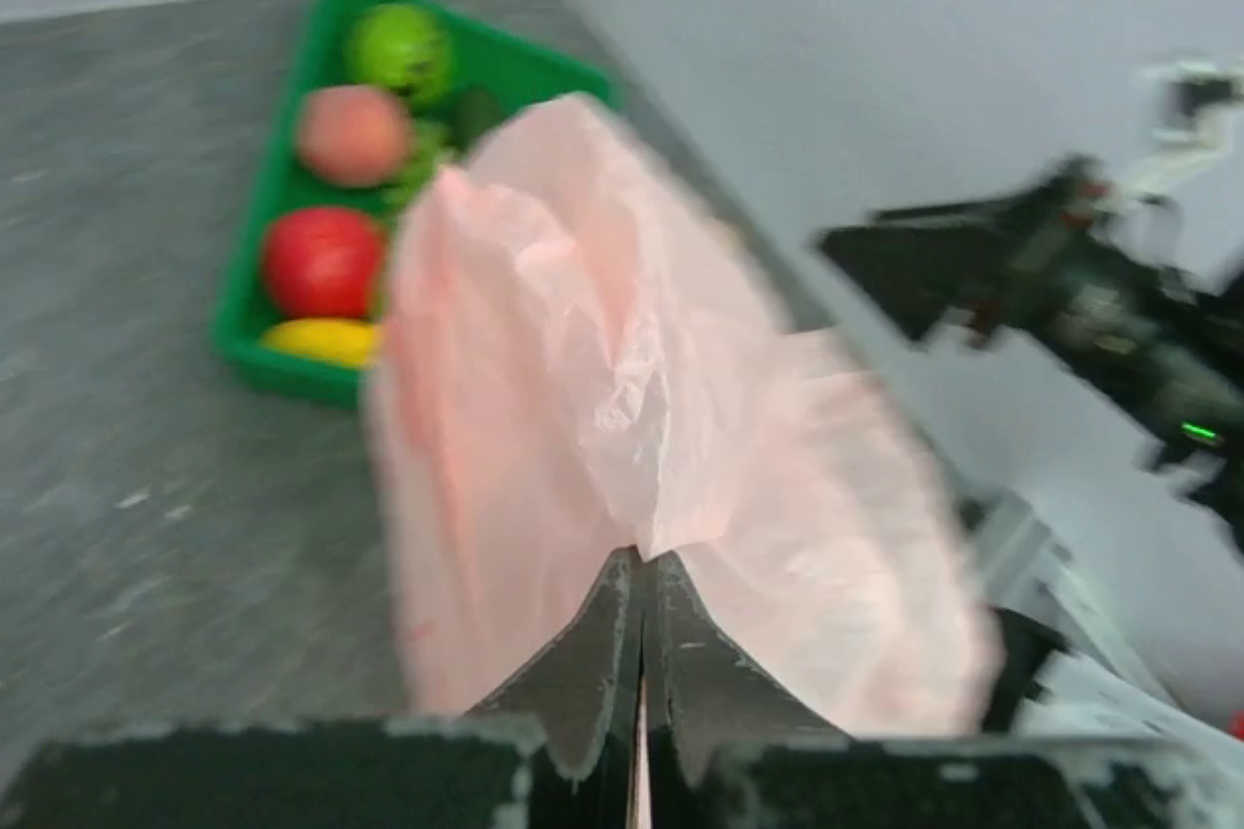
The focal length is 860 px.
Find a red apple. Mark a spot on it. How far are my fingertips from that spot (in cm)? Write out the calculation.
Where the fingertips would meet: at (645, 566), depth ≈ 14.9 cm
Red apple: at (325, 244), depth ≈ 52.8 cm
Ahead = object depth - fingertip depth = 52.8 - 14.9 = 37.9 cm
Right of the fingertips ≈ -20.3 cm
Down from the fingertips ≈ -15.2 cm
Total distance = sqrt(ahead^2 + right^2 + down^2) = sqrt(37.9^2 + (-20.3)^2 + (-15.2)^2) = 45.6 cm
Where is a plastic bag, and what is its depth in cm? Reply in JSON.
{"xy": [604, 412], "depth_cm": 16.5}
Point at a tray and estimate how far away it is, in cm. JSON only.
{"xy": [511, 66], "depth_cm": 72.7}
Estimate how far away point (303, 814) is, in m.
0.03
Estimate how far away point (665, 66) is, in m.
0.89
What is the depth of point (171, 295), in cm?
54.5
